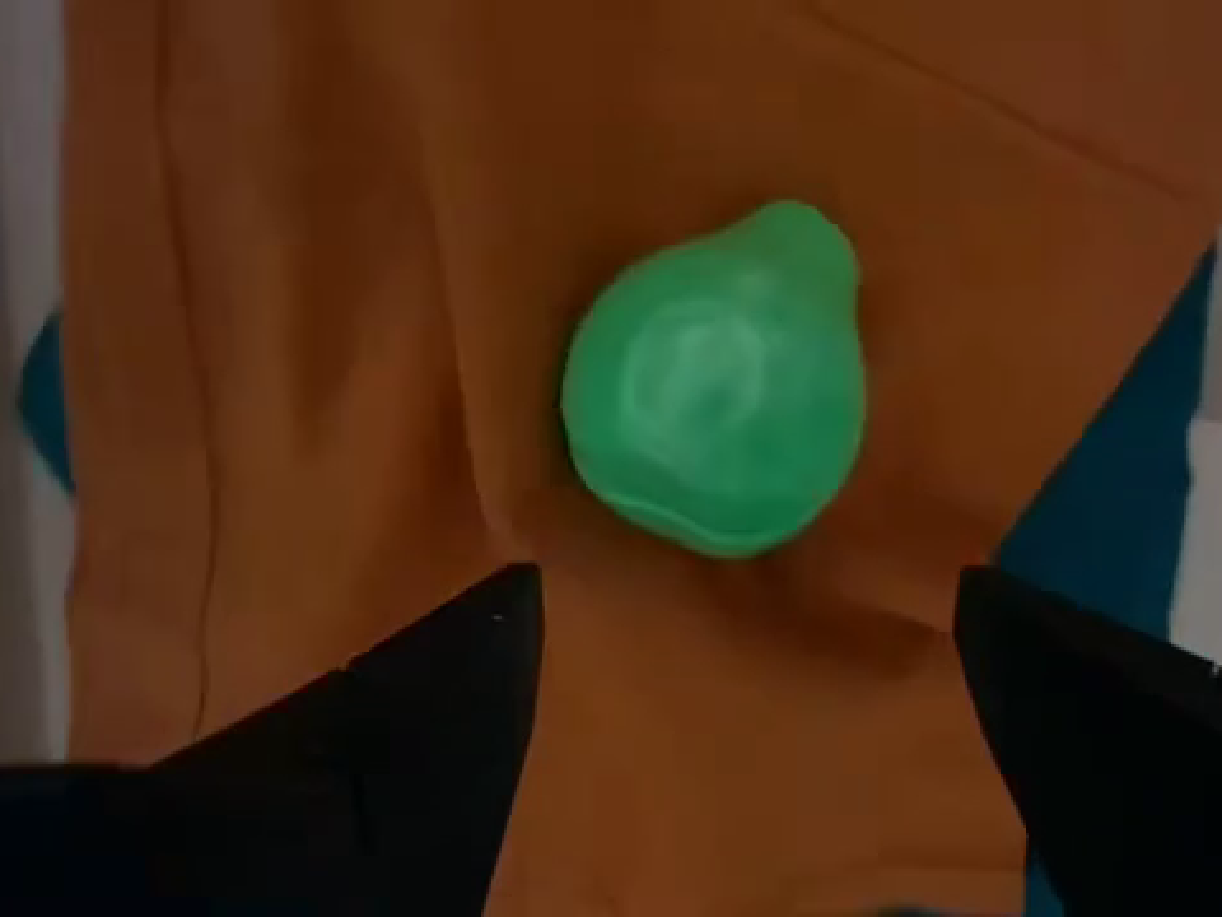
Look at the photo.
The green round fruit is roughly forty-nine millimetres across.
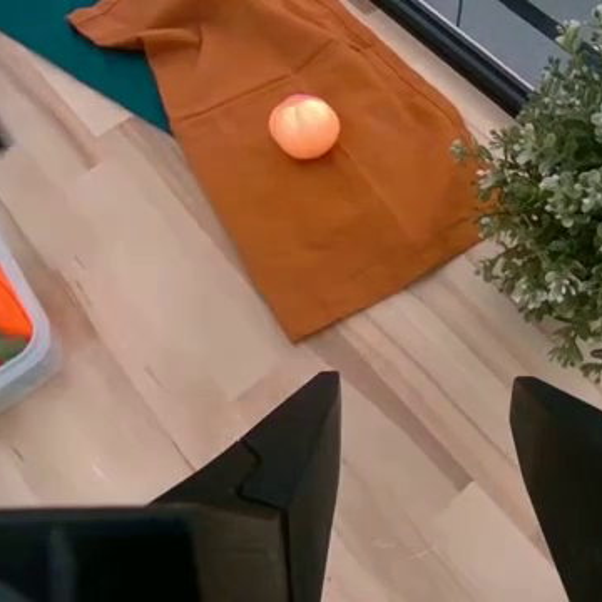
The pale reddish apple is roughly fifty-three millimetres across.
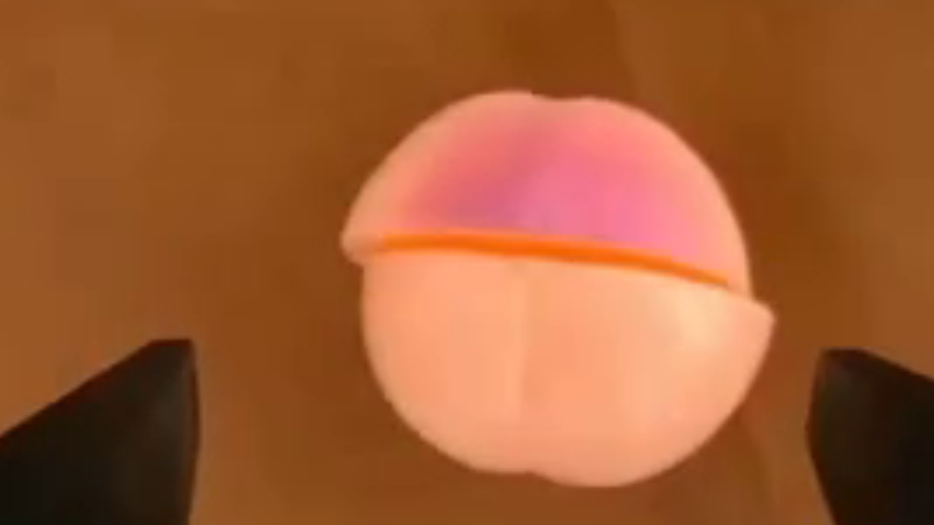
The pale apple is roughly fifty-one millimetres across.
